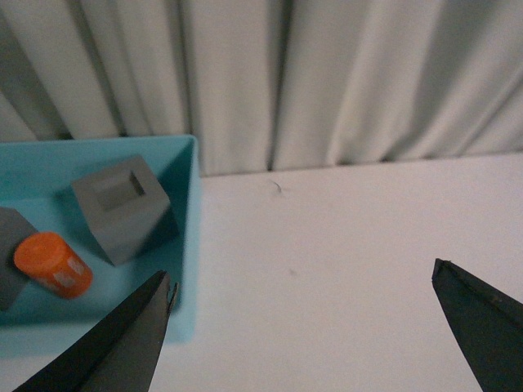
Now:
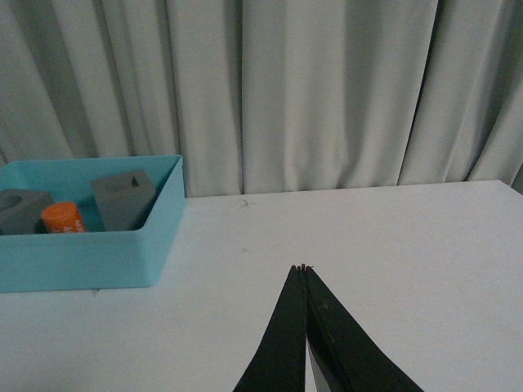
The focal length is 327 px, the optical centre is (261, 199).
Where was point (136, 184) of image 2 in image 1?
[141, 190]
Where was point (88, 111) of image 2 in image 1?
[45, 78]
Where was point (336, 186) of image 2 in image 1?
[384, 158]
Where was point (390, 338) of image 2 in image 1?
out of view
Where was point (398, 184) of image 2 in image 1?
[461, 155]
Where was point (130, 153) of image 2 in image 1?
[119, 132]
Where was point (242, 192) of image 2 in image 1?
[269, 168]
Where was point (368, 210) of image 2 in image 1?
[430, 199]
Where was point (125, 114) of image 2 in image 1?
[104, 76]
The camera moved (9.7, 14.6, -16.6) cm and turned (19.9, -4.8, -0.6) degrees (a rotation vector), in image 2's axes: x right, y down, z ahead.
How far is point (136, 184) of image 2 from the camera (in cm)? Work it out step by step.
Same point in image 1: (141, 190)
Lens distortion: small
Without the rotation = (141, 190) rotated by (-19.9, 4.8, 0.6) degrees = (166, 305)
Shift in y = 305 - 184 = 121 px
Pixels from centre = 305 - 199 = 106 px
Depth = (focal length * move down - pixels from centre * move ahead) / shift = (327 * 14.6 - 106 * (-16.6)) / 121 = (4774.2 - (-1759.6)) / 121 = 6533.8 / 121 = 54.0 cm
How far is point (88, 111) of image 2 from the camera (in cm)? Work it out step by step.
Same point in image 1: (45, 78)
Lens distortion: small
Without the rotation = (45, 78) rotated by (-19.9, 4.8, 0.6) degrees = (95, 198)
Shift in y = 198 - 111 = 87 px
Pixels from centre = 198 - 199 = -1 px
Depth = (focal length * move down - pixels from centre * move ahead) / shift = (327 * 14.6 - (-1) * (-16.6)) / 87 = (4774.2 - 16.6) / 87 = 4757.6 / 87 = 54.7 cm
